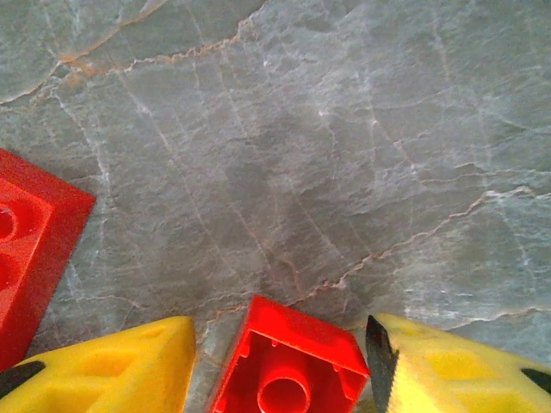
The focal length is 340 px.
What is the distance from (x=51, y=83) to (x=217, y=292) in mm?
77

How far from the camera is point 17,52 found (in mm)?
94

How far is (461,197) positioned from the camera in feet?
0.32

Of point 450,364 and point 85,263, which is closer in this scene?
point 450,364

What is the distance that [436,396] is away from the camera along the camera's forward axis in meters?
0.06

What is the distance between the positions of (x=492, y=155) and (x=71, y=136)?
4.71 inches

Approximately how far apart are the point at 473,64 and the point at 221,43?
0.226 ft

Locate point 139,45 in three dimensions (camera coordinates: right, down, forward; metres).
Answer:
(-0.036, -0.045, 0.093)

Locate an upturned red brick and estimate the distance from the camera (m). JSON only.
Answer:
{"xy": [291, 370], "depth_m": 0.088}

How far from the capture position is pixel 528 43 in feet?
0.30

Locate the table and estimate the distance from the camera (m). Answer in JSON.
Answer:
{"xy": [344, 129], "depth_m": 0.094}

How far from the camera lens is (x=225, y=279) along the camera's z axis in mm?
101

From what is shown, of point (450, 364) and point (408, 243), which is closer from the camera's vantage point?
point (450, 364)

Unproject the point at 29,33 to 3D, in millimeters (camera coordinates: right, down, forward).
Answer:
(-67, -48, 93)

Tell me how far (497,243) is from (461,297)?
1.9 centimetres

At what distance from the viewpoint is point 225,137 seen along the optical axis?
0.10m

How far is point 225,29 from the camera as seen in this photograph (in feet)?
0.30

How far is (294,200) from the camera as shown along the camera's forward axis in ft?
0.32
